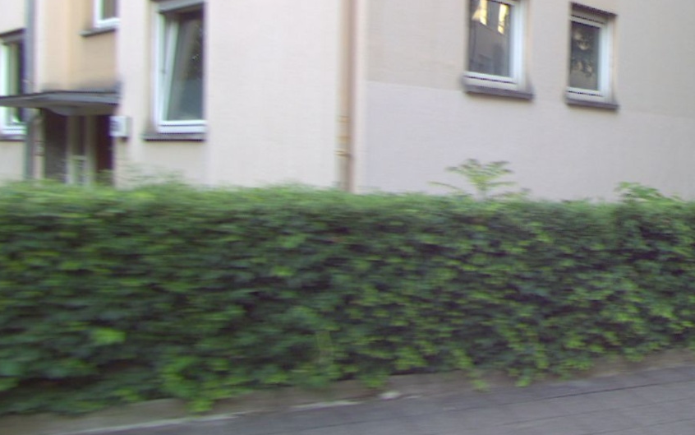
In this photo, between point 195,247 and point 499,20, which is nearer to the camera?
point 195,247

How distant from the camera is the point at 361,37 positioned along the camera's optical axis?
679 centimetres

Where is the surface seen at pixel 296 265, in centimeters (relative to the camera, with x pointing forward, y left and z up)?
(476, 27, -26)

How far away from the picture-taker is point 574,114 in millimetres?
8704

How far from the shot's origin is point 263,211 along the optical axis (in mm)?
4693

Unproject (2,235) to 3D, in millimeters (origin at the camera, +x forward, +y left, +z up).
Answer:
(4322, 1613, -75)

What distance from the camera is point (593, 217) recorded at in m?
5.28

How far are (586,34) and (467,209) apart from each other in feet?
16.6

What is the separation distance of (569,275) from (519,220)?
516 millimetres

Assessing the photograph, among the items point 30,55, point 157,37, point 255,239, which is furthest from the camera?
point 30,55

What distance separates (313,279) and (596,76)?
5.65 metres

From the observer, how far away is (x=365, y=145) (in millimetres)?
6908

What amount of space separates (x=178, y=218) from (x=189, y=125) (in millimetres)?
4949

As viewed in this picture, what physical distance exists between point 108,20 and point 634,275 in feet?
26.5

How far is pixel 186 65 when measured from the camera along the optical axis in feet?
35.0

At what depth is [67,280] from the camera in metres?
4.45

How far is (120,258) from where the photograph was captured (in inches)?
177

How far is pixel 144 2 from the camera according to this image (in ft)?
32.3

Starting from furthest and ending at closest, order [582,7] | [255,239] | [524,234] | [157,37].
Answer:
[157,37] → [582,7] → [524,234] → [255,239]

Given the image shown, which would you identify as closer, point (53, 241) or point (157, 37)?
point (53, 241)

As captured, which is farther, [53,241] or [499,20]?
[499,20]

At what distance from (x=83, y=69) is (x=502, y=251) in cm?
844

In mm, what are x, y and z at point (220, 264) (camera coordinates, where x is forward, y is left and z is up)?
(4664, 661, -242)
